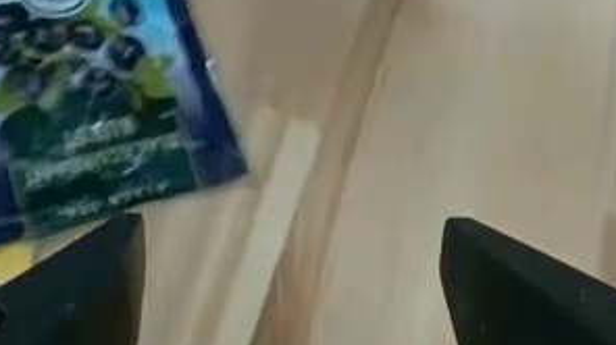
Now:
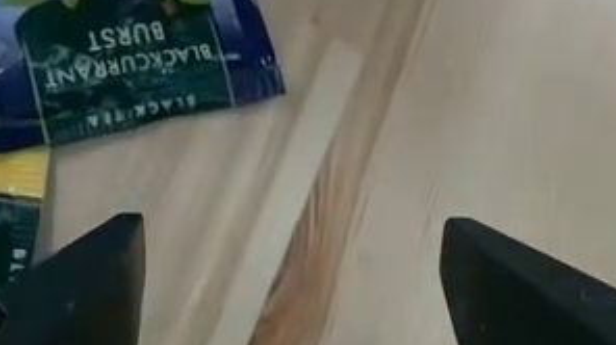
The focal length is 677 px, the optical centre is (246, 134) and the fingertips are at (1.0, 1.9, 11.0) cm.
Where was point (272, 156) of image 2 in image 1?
[240, 231]
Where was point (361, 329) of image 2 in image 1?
out of view
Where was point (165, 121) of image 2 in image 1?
[137, 208]
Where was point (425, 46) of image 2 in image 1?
[379, 118]
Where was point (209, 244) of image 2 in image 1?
[185, 317]
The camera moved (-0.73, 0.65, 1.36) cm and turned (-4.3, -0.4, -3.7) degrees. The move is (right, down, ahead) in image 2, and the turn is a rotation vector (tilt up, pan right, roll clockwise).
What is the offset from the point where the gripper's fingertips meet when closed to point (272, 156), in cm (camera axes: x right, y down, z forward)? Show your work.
Same point in image 1: (240, 231)
Lens distortion: small
Without the rotation = (240, 231) rotated by (4.3, 0.4, 3.7) degrees = (240, 179)
Shift in x = 240 - 272 = -32 px
Pixels from centre = 240 - 246 = -6 px
Depth = (focal length × move right - pixels from centre × move ahead) / shift = (677 × (-0.73) - (-6) × 1.36) / (-32) = (-494.21 - (-8.16)) / (-32) = -486.05 / (-32) = 15.2 cm
Right of the camera = (x - centre x) × depth / focal length = (272 - 246) × 15.2 / 677 = 0.6 cm
Down from the camera = (y - centre y) × depth / focal length = (156 - 134) × 15.2 / 677 = 0.5 cm
From the fingertips = (right, down, depth) - fingertips = (0.6, 0.5, 15.2) - (1.0, 1.9, 11.0) = (-0.4, -1.4, 4.2) cm
Would closing now pinch that exact spot? no
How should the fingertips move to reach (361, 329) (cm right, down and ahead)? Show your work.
Same point in image 1: out of view, so can't triangulate
Depth ≈ 15.0 cm
Right of the camera = (x - centre x) × depth / focal length = (361 - 246) × 15.0 / 677 = 2.5 cm
Down from the camera = (y - centre y) × depth / focal length = (329 - 134) × 15.0 / 677 = 4.3 cm
From the fingertips = (right, down, depth) - fingertips = (2.5, 4.3, 15.0) - (1.0, 1.9, 11.0) = (1.5, 2.4, 4.0) cm
Would closing now pinch that exact spot? no
